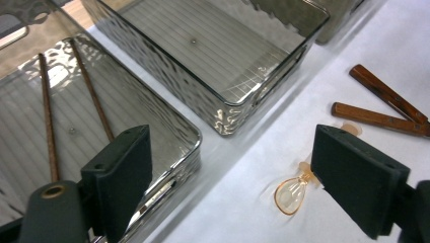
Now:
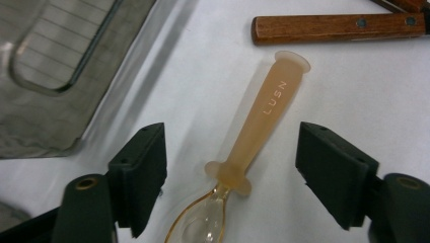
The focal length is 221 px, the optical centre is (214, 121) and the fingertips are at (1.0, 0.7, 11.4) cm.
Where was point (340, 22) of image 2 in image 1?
[379, 116]
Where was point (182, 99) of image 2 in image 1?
[289, 129]
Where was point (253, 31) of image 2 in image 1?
[332, 108]
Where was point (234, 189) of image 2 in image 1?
[312, 180]
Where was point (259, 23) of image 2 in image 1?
[337, 105]
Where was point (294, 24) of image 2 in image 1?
[355, 111]
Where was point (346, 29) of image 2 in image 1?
[382, 121]
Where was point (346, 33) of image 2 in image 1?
[382, 123]
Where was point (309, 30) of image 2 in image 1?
[363, 116]
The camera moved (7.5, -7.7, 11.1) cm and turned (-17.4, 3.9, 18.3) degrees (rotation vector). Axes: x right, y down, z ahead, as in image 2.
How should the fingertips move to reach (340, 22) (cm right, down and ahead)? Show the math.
Match in image 1: (379, 116)
Lens distortion: small
With the camera's turn undone = (379, 116) rotated by (17.4, -3.9, -18.3) degrees = (349, -4)
Disparity in y = -4 - 22 = -26 px
Pixels from centre = -4 - 121 = -125 px
Depth = (focal length * move down - pixels from centre * move ahead) / disparity = (221 * (-7.7) - (-125) * 11.1) / (-26) = (-1701.7 - (-1387.5)) / (-26) = -314.2 / (-26) = 12.1 cm
Right of the camera = (x - centre x) * depth / focal length = (340 - 214) * 12.1 / 221 = 6.9 cm
Down from the camera = (y - centre y) * depth / focal length = (22 - 121) * 12.1 / 221 = -5.4 cm
From the fingertips = (right, down, depth) - fingertips = (6.9, -5.4, 12.1) - (1.0, 0.7, 11.4) = (5.9, -6.1, 0.7) cm
Between the fingers? no
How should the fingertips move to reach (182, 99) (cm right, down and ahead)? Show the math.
Match in image 1: (289, 129)
Lens distortion: small
With the camera's turn undone = (289, 129) rotated by (17.4, -3.9, -18.3) degrees = (264, 39)
Disparity in x = 264 - 182 = 82 px
Pixels from centre = 264 - 214 = 50 px
Depth = (focal length * move right - pixels from centre * move ahead) / disparity = (221 * 7.5 - 50 * 11.1) / 82 = (1657.5 - 555) / 82 = 1102.5 / 82 = 13.4 cm
Right of the camera = (x - centre x) * depth / focal length = (182 - 214) * 13.4 / 221 = -1.9 cm
Down from the camera = (y - centre y) * depth / focal length = (99 - 121) * 13.4 / 221 = -1.3 cm
From the fingertips = (right, down, depth) - fingertips = (-1.9, -1.3, 13.4) - (1.0, 0.7, 11.4) = (-2.9, -2.0, 2.0) cm
Between the fingers? no
